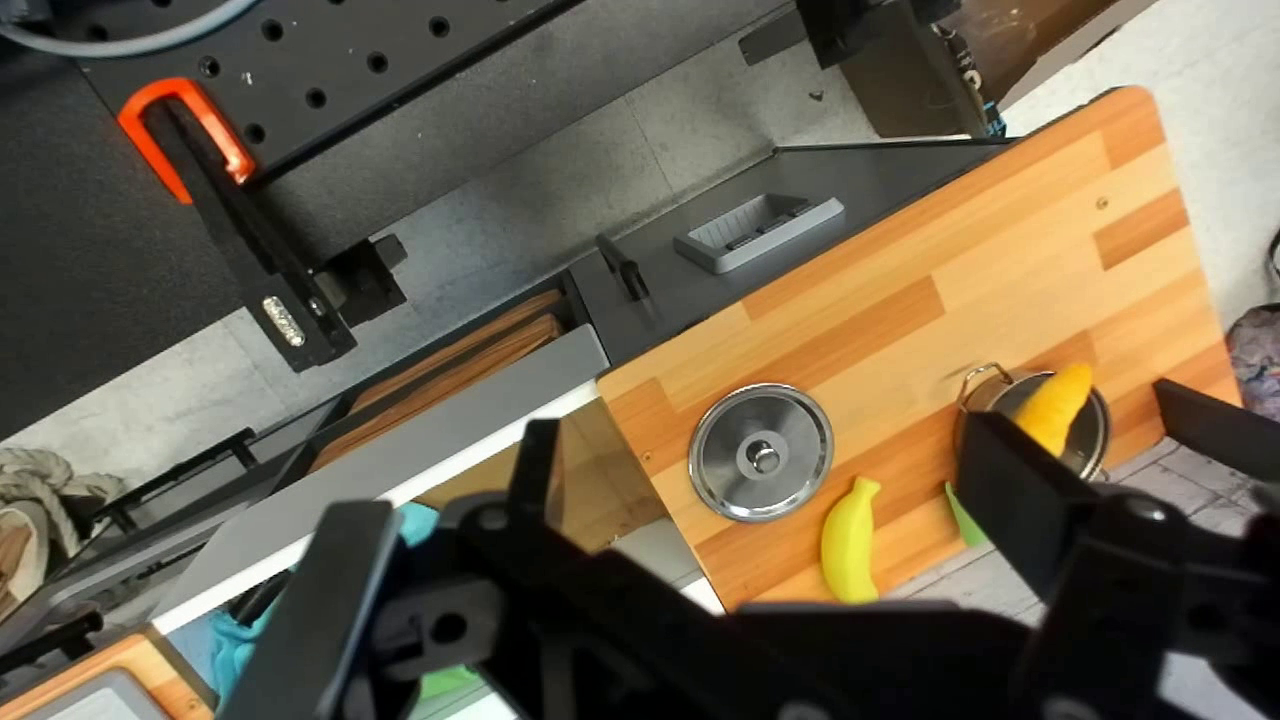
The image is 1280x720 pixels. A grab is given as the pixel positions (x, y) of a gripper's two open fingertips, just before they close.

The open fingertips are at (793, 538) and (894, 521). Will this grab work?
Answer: Yes

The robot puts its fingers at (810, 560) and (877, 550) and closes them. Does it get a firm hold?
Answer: Yes

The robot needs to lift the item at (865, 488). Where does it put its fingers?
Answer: [[808, 540], [880, 531]]

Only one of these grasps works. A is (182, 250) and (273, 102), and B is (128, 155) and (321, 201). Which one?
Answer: A

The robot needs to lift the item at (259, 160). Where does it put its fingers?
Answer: [[212, 297], [340, 193]]

